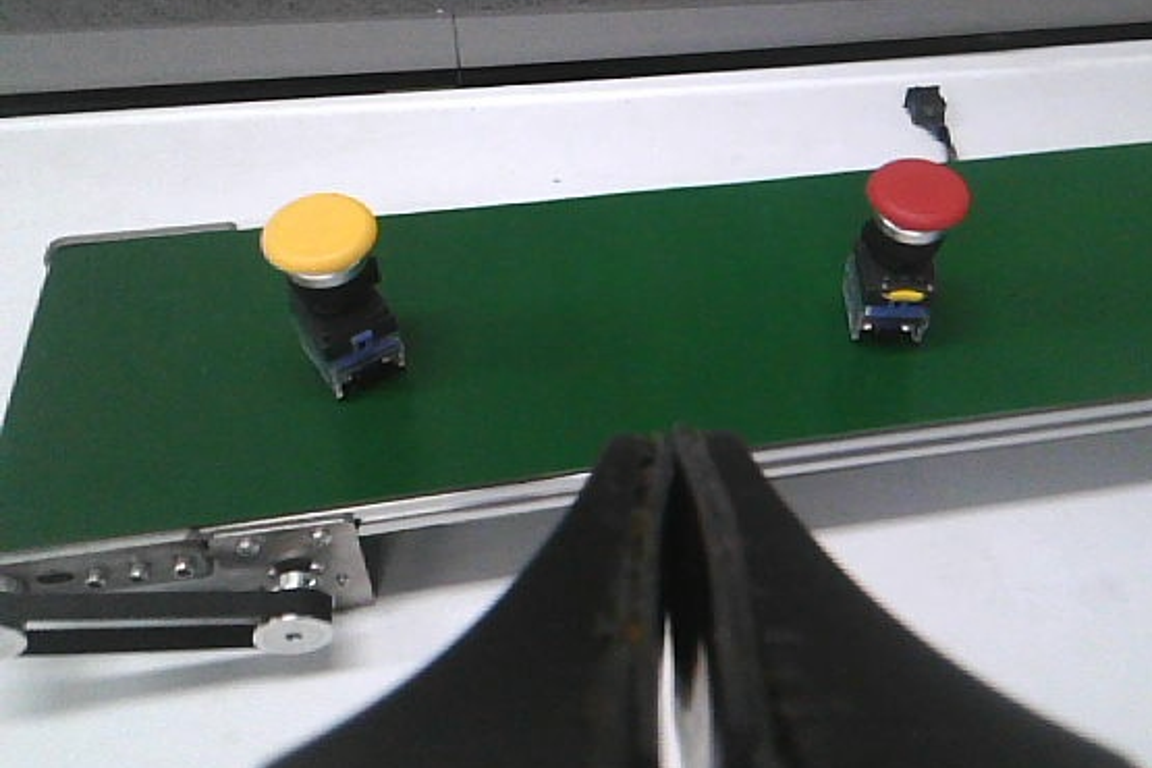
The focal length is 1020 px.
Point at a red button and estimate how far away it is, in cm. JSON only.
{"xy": [920, 194], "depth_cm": 37.5}
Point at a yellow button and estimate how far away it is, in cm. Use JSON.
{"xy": [324, 231], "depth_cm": 35.0}
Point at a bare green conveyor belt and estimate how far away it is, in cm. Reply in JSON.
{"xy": [1113, 272], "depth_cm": 45.2}
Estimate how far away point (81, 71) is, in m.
0.595
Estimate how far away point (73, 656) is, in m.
0.389
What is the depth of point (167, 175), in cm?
57.0
